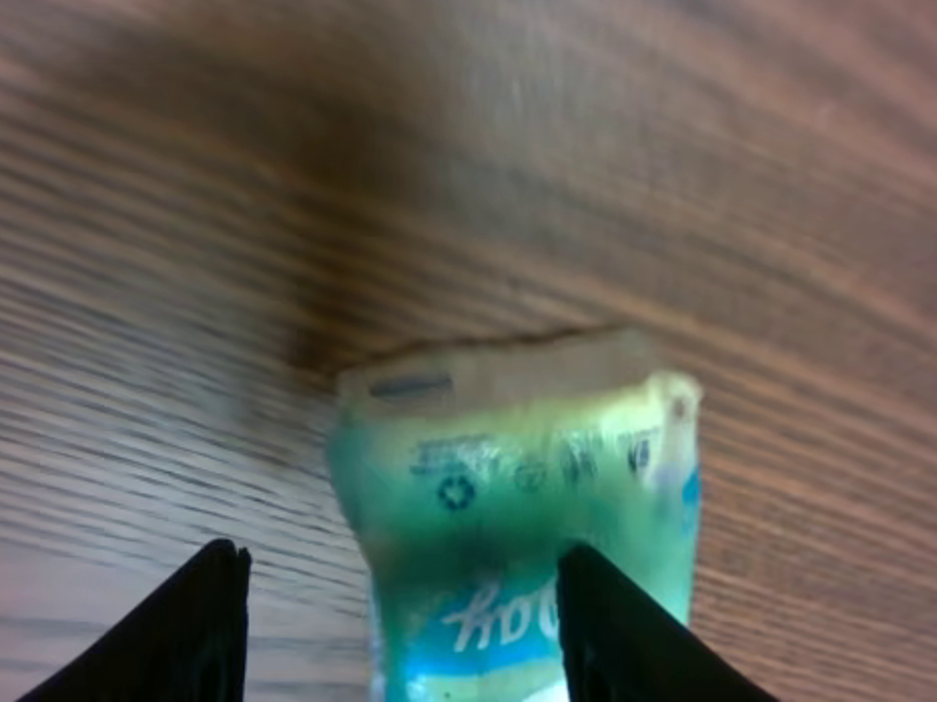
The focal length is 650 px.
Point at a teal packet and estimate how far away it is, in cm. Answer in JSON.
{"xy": [512, 450], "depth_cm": 9.2}
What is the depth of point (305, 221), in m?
0.102
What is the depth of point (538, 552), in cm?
9.3
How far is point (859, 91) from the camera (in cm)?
10.4
